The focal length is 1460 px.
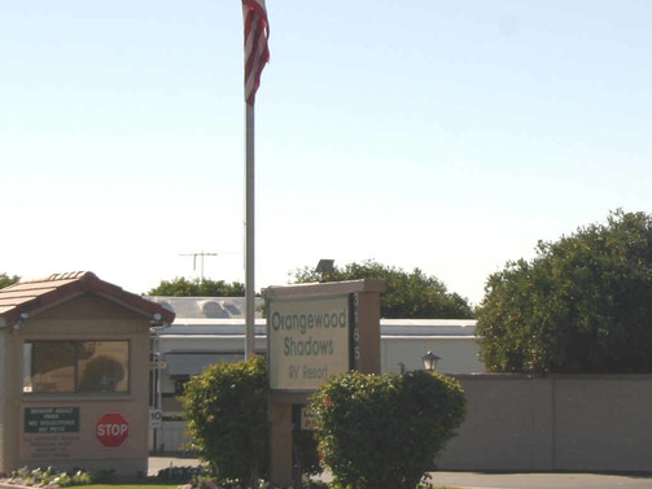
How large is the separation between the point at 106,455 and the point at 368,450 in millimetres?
7163

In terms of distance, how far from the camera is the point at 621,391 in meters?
30.5

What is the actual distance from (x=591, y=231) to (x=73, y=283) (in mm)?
14019

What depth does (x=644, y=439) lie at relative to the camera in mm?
30341

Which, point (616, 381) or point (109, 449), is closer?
point (109, 449)

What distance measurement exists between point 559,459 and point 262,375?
34.8 feet

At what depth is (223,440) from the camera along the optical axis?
22.0m

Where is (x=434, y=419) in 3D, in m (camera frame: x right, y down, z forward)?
(1.44, 2.31, 19.31)

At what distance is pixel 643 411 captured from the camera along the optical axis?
30392 millimetres

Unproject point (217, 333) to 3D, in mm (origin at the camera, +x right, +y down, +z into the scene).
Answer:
(-3489, 2903, 48366)

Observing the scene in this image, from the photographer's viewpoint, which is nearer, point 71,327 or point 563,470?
point 71,327

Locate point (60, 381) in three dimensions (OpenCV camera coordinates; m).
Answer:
(-4.36, 2.27, 24.95)

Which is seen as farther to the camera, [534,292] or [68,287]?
[534,292]

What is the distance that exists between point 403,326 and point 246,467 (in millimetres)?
33710

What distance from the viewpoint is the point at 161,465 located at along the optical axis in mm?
31475

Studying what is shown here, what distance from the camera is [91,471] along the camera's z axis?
81.0 ft

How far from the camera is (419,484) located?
20.1 metres

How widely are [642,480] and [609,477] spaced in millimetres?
892

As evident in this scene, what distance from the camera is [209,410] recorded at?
72.7 feet

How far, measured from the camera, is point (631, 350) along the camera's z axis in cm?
3315

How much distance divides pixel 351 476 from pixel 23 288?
8.94 metres
